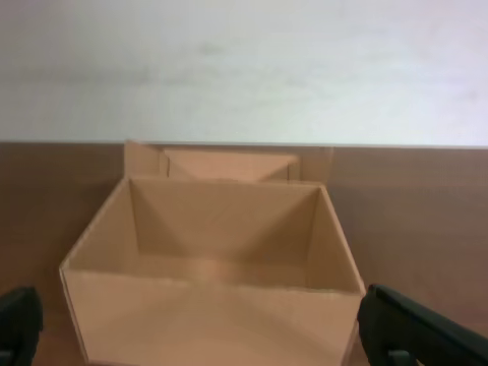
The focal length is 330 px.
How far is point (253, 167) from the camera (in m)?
0.450
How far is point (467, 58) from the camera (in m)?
0.536
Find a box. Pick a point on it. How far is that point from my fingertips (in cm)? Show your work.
Where the fingertips would meet: at (203, 300), depth ≈ 9.5 cm
Box: at (210, 276), depth ≈ 34.9 cm
Forward = object depth - fingertip depth = 34.9 - 9.5 = 25.4 cm
Right of the fingertips ≈ 0.6 cm
Down from the fingertips ≈ 6.3 cm
Straight-line distance = √(forward² + right² + down²) = √(25.4² + 0.6² + 6.3²) = 26.2 cm
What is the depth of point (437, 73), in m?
0.551
